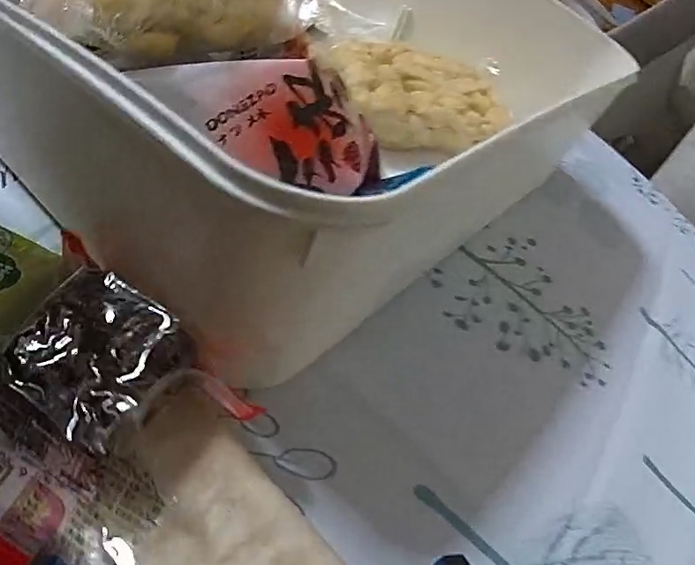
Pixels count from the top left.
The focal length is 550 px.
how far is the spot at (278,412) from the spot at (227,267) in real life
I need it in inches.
~2.6 inches

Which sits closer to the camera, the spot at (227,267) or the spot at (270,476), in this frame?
the spot at (227,267)

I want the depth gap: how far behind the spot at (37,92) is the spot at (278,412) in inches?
~1.6 inches

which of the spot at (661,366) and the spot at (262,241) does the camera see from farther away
the spot at (661,366)

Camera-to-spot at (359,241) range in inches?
~3.9 inches

